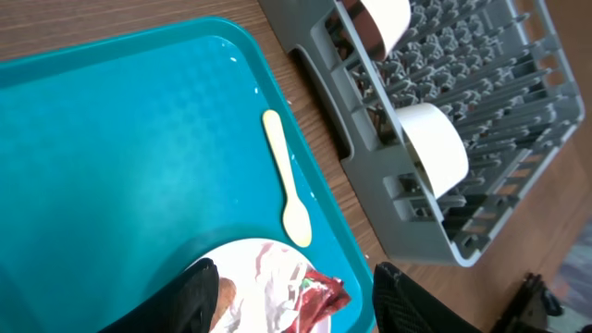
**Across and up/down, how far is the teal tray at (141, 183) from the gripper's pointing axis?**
14.5 centimeters left, 6.5 centimeters down.

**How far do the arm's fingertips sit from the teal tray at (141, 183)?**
About 23.5 centimeters.

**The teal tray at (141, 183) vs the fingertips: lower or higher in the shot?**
Higher.

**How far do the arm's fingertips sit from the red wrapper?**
About 23.7 centimeters.

